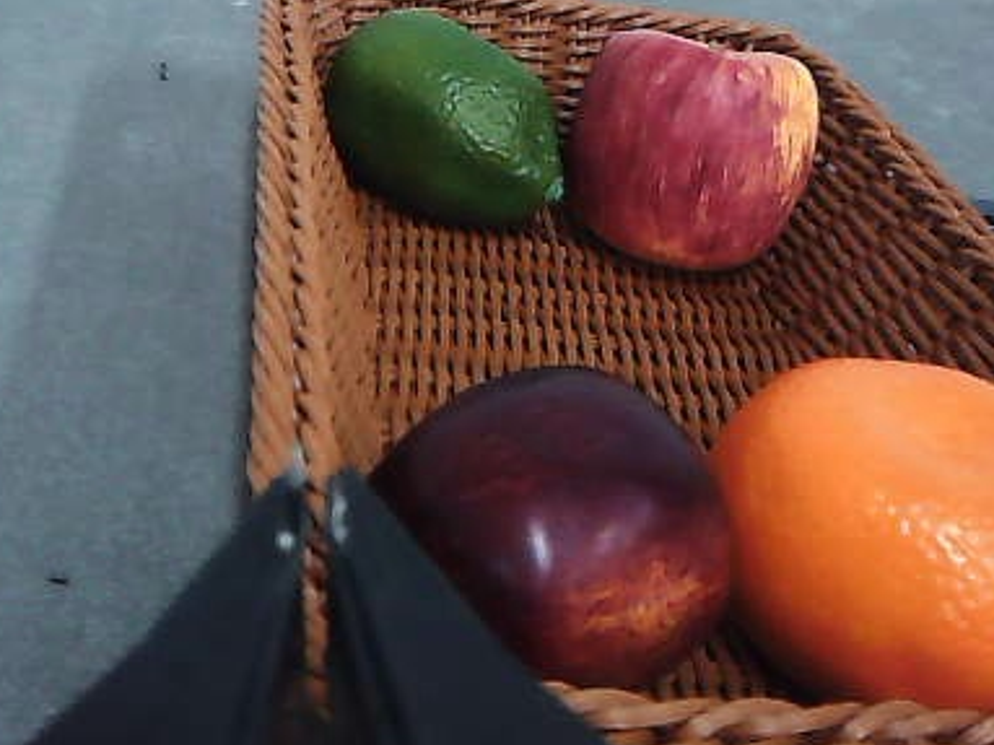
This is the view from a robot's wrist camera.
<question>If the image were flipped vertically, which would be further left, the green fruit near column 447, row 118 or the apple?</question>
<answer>the green fruit</answer>
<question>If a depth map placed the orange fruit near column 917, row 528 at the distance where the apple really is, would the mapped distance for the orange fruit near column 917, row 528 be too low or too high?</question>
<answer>too high</answer>
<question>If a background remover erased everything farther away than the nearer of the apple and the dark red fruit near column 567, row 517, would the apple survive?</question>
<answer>no</answer>
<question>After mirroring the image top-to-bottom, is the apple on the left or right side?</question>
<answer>right</answer>
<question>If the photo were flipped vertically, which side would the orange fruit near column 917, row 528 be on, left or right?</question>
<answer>right</answer>
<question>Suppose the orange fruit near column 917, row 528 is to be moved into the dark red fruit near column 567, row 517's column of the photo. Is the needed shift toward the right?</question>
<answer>no</answer>
